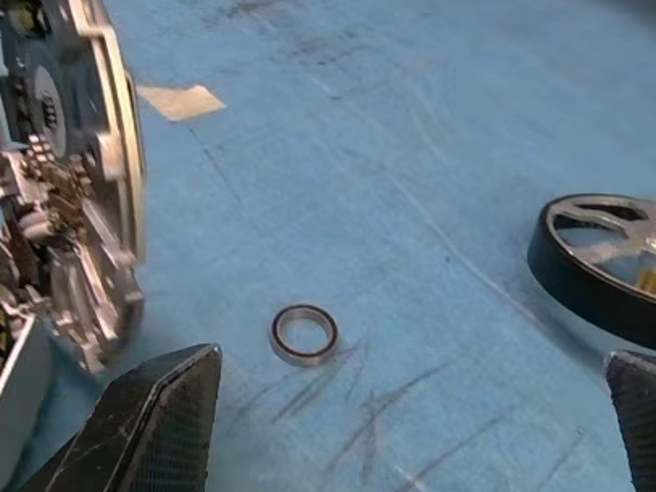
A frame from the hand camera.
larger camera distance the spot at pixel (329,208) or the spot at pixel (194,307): The spot at pixel (329,208).
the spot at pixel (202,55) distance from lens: 29 centimetres.
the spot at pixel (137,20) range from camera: 30 centimetres.
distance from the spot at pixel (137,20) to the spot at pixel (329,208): 15 centimetres.
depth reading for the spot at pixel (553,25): 38 centimetres.
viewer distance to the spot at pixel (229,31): 31 centimetres.
